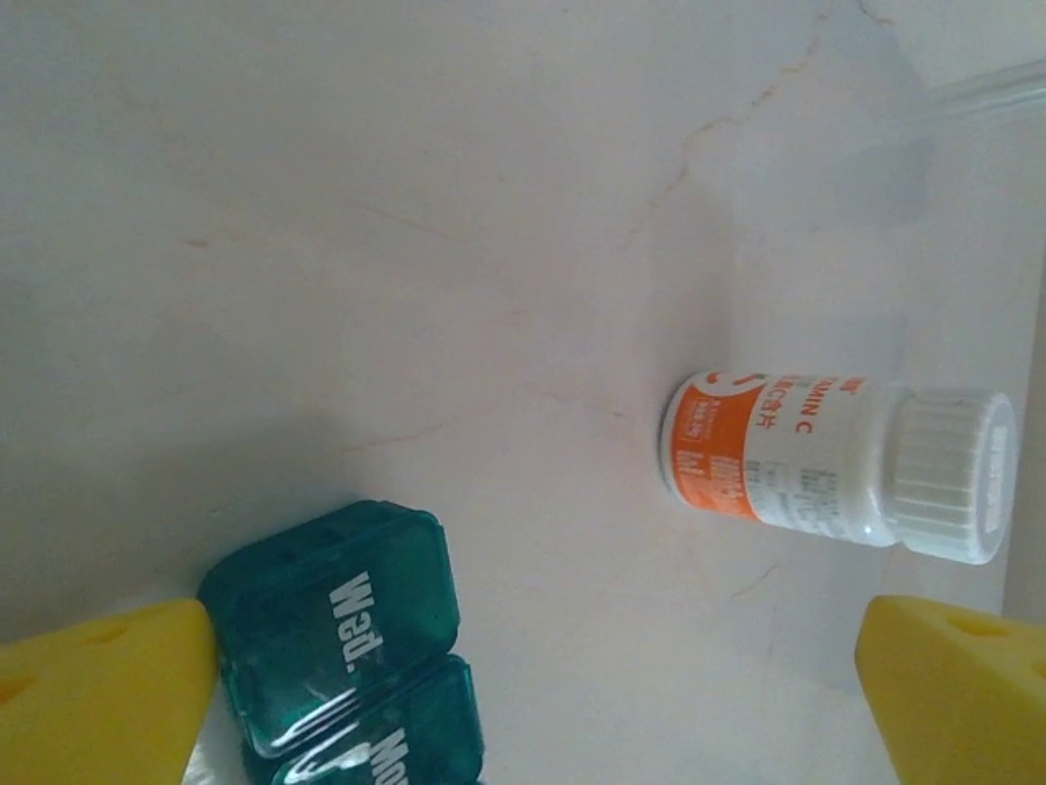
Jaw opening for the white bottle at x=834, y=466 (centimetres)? approx. 4.2cm
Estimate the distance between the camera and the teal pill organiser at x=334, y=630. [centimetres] approx. 10.2cm
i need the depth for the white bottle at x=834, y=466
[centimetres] approx. 15.6cm
